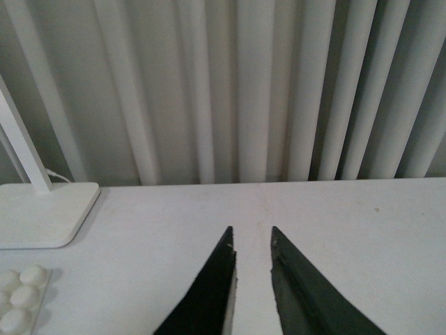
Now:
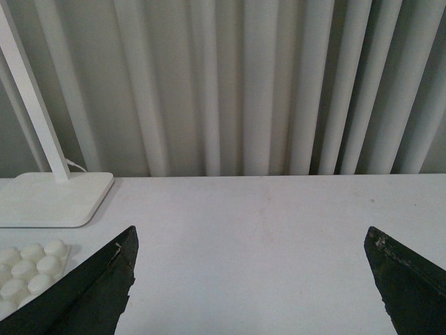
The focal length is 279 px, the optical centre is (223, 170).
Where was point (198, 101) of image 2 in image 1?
[189, 104]
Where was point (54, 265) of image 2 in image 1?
[30, 297]
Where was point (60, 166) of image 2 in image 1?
[40, 177]
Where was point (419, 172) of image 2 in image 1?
[425, 175]
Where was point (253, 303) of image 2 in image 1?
out of view
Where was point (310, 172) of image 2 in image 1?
[310, 178]
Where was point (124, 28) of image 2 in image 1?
[104, 26]
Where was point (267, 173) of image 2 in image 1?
[265, 179]
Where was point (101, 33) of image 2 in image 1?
[79, 31]
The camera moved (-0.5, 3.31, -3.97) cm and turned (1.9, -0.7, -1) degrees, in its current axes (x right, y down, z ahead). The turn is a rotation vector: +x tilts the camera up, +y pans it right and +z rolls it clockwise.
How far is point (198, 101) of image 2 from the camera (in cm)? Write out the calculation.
Same point in image 1: (189, 104)
Lens distortion: small
Corrected for the turn = (189, 104) rotated by (-1.9, 0.7, 1) degrees = (194, 113)
Shift in y = 113 − 101 = 12 px
Pixels from centre = 113 − 170 = -57 px
Depth = (focal length × move down − pixels from centre × move ahead) / shift = (279 × 3.31 − (-57) × (-3.97)) / 12 = (923.49 − 226.29) / 12 = 697.2 / 12 = 58.1 cm
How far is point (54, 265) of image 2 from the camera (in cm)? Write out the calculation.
Same point in image 1: (30, 297)
Lens distortion: small
Corrected for the turn = (30, 297) rotated by (-1.9, 0.7, 1) degrees = (30, 304)
Shift in y = 304 − 265 = 39 px
Pixels from centre = 304 − 170 = 134 px
Depth = (focal length × move down − pixels from centre × move ahead) / shift = (279 × 3.31 − 134 × (-3.97)) / 39 = (923.49 − (-531.98)) / 39 = 1455.47 / 39 = 37.3 cm
